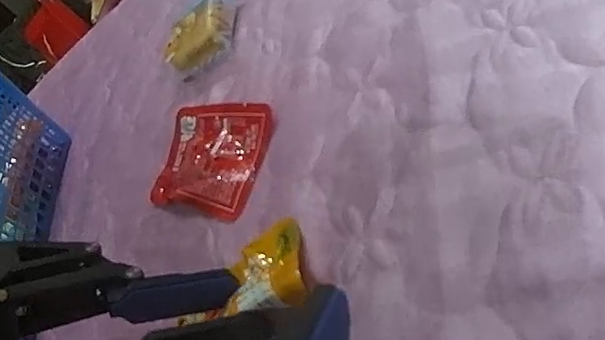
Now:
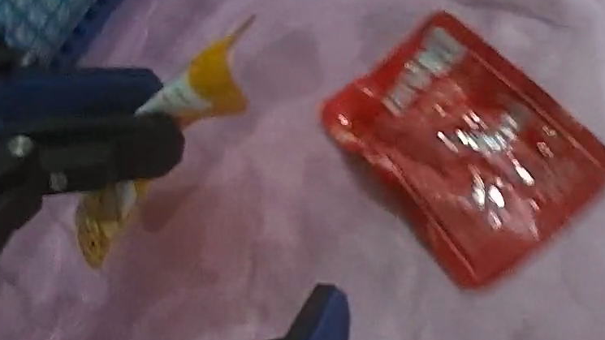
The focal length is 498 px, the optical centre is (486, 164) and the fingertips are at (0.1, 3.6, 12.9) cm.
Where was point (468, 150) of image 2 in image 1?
[208, 159]
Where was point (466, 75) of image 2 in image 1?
[200, 128]
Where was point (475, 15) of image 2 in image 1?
[200, 98]
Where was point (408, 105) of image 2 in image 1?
[180, 162]
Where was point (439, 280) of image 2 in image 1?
[222, 227]
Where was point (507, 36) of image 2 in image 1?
[215, 95]
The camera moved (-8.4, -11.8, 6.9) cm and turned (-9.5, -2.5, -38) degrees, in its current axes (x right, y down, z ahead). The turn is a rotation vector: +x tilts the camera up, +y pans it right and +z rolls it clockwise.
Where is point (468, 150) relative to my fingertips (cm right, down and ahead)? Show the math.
In image 1: (208, 159)
Lens distortion: too large to triangulate
Estimated depth ≈ 15.5 cm
Right of the camera = (x − centre x) × depth ÷ focal length = (468 − 486) × 15.5 ÷ 498 = -0.6 cm
Down from the camera = (y − centre y) × depth ÷ focal length = (150 − 164) × 15.5 ÷ 498 = -0.4 cm
Offset = (right, down, depth) − fingertips = (-0.6, -0.4, 15.5) − (0.1, 3.6, 12.9) = (-0.7, -4.0, 2.6) cm
If I closed now, would that point be between the fingertips? no
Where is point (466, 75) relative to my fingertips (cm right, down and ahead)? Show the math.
In image 1: (200, 128)
Lens distortion: too large to triangulate
Estimated depth ≈ 16.4 cm
Right of the camera = (x − centre x) × depth ÷ focal length = (466 − 486) × 16.4 ÷ 498 = -0.7 cm
Down from the camera = (y − centre y) × depth ÷ focal length = (75 − 164) × 16.4 ÷ 498 = -2.9 cm
Offset = (right, down, depth) − fingertips = (-0.7, -2.9, 16.4) − (0.1, 3.6, 12.9) = (-0.8, -6.5, 3.5) cm
If I closed now, would that point be between the fingertips? no
